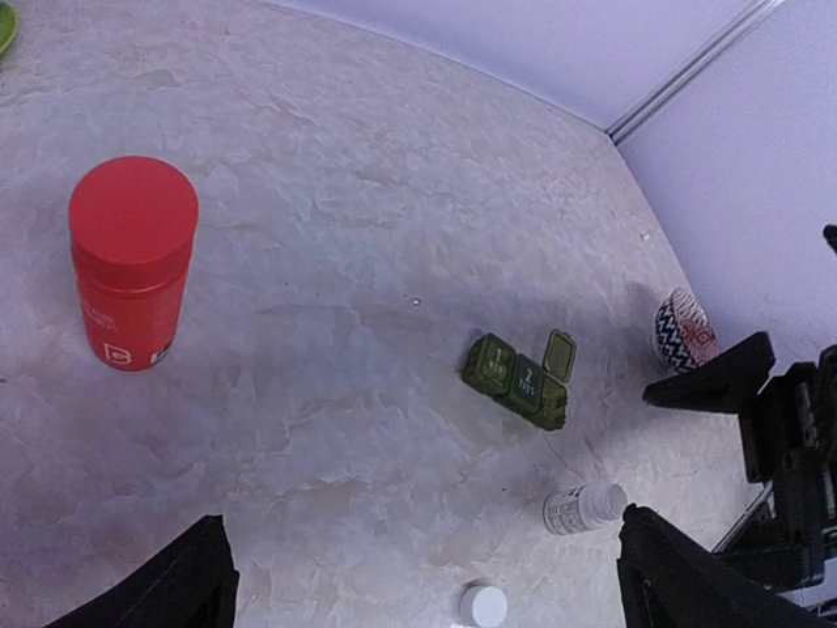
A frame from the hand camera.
Q: In a y-up frame laid over the photo, is the y component of the offset vector from the bottle at (x=582, y=509) toward the white cap at (x=484, y=607) negative or positive?
A: negative
Q: If this photo were printed as a transparency, would the bottle at (x=582, y=509) appear on the left or right when viewed face-down?
A: left
